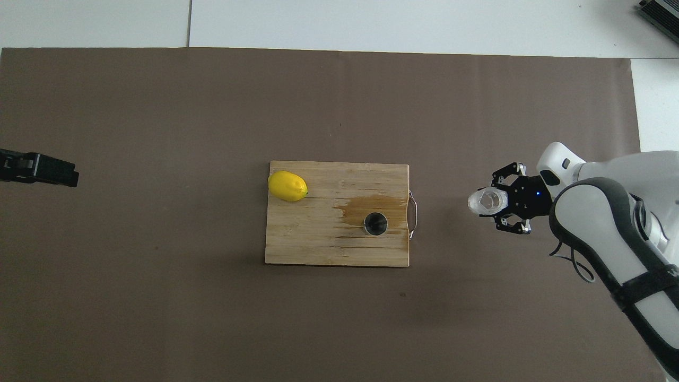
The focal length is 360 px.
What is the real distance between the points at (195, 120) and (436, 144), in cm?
59.6
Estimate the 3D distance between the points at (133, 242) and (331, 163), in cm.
50.1
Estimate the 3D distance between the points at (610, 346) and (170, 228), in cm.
105.7
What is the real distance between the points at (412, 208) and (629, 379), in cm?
61.9
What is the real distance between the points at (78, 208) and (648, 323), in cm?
106.5
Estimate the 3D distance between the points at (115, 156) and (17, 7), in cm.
49.3
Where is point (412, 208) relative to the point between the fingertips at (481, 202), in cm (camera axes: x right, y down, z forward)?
-13.5, 1.8, 7.7
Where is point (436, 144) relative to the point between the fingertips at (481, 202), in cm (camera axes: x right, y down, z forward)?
-7.1, -14.1, 10.5
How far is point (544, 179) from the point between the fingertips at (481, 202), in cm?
19.9
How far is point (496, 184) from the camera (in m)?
0.748
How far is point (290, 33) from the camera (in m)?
0.940
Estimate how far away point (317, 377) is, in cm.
82.0
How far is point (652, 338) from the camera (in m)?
0.380
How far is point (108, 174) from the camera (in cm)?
88.5
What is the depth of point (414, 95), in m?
0.922
